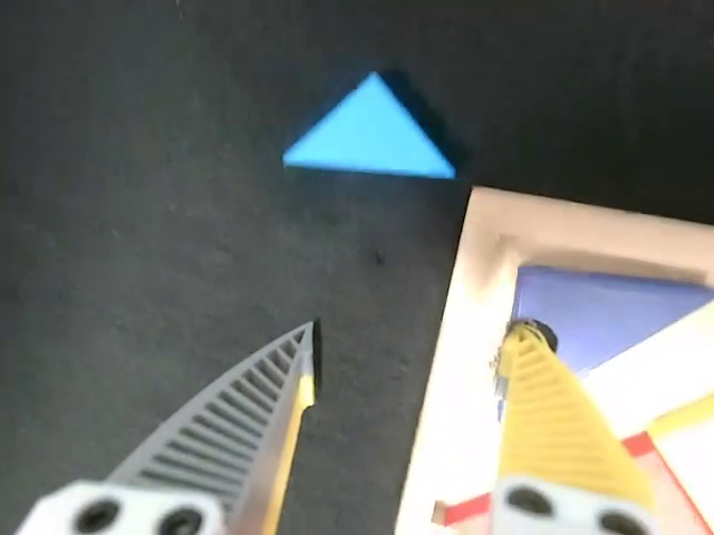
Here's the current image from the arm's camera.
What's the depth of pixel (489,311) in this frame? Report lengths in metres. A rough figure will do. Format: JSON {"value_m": 0.14}
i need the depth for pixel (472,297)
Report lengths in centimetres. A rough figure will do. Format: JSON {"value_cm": 14}
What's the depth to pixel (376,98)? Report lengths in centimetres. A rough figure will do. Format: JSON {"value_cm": 13}
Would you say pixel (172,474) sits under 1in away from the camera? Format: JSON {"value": false}
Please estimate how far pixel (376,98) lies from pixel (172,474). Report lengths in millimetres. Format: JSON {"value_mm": 97}
